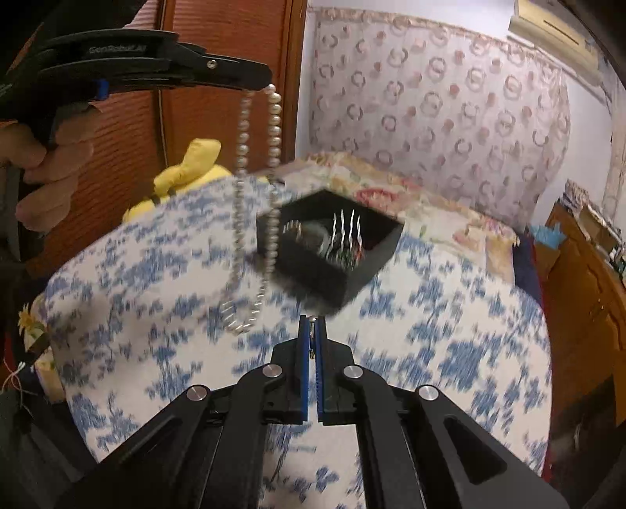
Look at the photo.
Prompt: What depth would a depth sensor at the camera report for the open black jewelry box at column 333, row 270?
Response: ~216 mm

Prompt: Ranking the blue-flowered quilt at column 450, row 333 and the point at column 128, row 377 by distance from the camera, which comes out farther?
Response: the blue-flowered quilt at column 450, row 333

Prompt: depth from camera for the point at column 141, row 262
Response: ~269 mm

Prompt: camera to the point at column 362, row 324 distance pls
Response: ~232 mm

Prompt: In this picture, how far from the camera is the point at column 195, row 391?
Response: ~64 mm

Prompt: How far apart are the point at column 468, row 198 and the open black jewelry box at column 333, row 270 in real space, point to point?
Response: ~2038 mm

Prompt: depth of the point at column 290, row 230
Response: ~309 mm

